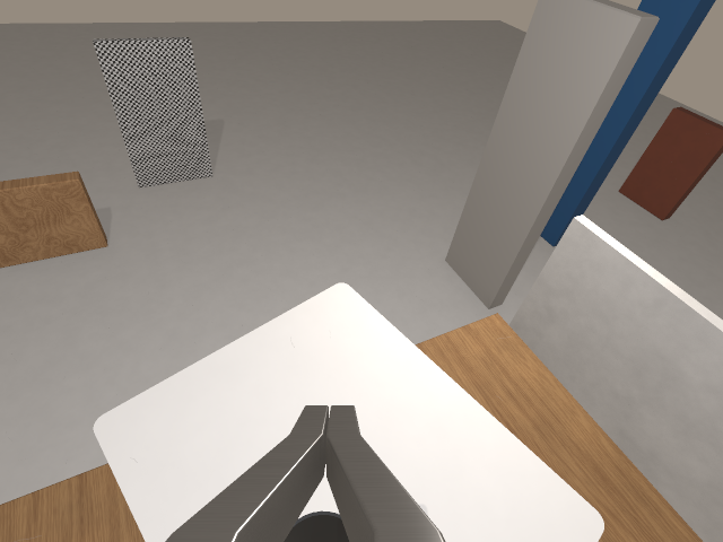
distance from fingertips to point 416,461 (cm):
42
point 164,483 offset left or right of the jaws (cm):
left 21
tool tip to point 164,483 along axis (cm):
31
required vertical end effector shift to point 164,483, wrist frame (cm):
down 21
